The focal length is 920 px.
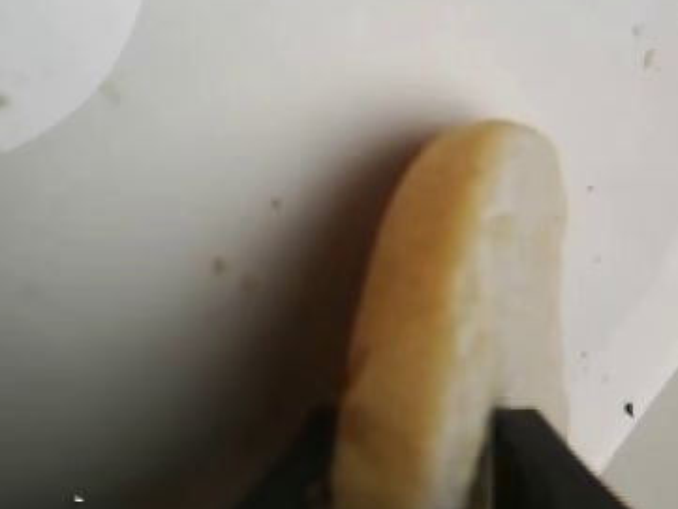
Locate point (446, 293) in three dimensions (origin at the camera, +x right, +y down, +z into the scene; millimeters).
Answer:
(12, 4, 100)

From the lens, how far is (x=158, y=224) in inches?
4.16

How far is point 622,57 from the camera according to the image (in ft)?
0.526

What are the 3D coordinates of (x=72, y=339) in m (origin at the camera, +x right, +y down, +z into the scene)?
(-0.029, 0.009, 0.103)

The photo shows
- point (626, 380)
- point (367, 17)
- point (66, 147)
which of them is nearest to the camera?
point (66, 147)

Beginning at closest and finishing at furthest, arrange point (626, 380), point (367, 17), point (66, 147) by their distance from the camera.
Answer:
point (66, 147) → point (367, 17) → point (626, 380)

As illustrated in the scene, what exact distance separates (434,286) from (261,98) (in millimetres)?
30

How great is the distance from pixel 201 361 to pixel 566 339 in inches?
3.54

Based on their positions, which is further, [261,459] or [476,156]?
[261,459]

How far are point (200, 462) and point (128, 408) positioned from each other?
1.6 centimetres

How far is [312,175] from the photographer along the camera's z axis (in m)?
0.119

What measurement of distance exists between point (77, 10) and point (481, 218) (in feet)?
0.157

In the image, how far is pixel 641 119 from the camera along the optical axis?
0.172m

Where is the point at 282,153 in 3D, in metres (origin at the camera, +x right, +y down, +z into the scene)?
(-0.007, -0.012, 0.114)

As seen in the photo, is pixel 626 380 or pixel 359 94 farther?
pixel 626 380

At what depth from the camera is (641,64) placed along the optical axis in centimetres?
16.6

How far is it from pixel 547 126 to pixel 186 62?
0.072 metres

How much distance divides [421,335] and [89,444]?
41mm

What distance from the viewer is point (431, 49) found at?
0.413 ft

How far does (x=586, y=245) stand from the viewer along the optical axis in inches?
6.84

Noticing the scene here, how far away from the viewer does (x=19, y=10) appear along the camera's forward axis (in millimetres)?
88

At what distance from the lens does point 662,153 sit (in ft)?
0.599

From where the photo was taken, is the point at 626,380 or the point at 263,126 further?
the point at 626,380
